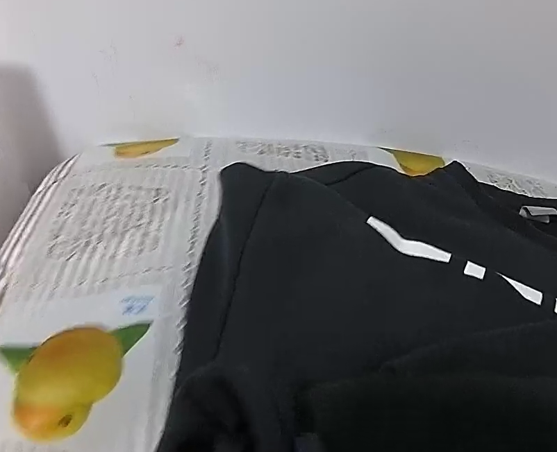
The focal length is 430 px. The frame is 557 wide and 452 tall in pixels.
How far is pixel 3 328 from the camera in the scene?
19.7 centimetres

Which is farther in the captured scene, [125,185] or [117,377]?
[125,185]

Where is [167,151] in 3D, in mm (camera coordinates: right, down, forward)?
(-93, -67, 357)

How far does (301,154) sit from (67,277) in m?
0.215

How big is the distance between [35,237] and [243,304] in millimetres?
182

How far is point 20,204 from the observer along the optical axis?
350 millimetres

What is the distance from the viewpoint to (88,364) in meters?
0.182

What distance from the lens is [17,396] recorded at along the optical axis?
0.163m

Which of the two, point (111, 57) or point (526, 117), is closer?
point (111, 57)

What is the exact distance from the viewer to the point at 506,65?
0.361 metres

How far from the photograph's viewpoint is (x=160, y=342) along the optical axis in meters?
0.196

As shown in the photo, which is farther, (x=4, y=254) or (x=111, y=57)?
(x=111, y=57)

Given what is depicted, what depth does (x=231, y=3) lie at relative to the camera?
1.074 ft

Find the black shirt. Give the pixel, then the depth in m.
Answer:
(447,341), 0.172 m

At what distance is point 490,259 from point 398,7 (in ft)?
0.765

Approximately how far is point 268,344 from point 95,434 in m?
0.085

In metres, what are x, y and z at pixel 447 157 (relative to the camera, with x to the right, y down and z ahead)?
(0.171, -0.077, 0.416)

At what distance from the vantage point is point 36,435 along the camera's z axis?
0.149 metres
